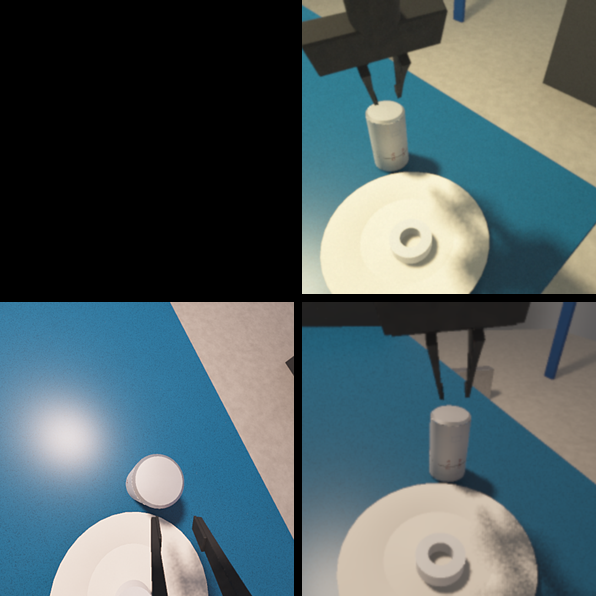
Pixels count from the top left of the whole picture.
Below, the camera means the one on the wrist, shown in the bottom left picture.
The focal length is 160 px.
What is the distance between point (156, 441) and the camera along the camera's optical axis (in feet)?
1.102

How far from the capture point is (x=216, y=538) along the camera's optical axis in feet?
1.017

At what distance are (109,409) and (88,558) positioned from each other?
27.8 cm

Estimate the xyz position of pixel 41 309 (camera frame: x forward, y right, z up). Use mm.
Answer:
(365, -261, 344)

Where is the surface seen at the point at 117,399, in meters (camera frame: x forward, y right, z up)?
(0.343, -0.068, 0.109)

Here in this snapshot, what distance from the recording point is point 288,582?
316mm

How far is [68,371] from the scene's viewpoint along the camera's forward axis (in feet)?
1.105

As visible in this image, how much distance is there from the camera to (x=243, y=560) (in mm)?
310

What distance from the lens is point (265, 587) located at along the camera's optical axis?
305 millimetres

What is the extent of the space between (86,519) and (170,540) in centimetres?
15.3

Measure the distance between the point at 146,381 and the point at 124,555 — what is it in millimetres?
355

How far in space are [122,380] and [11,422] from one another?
0.243 meters

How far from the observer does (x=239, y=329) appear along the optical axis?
4.994 ft

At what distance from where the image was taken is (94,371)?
0.350 m

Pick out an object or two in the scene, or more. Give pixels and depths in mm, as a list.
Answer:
- plate (128, 559): 266 mm
- can (156, 481): 191 mm
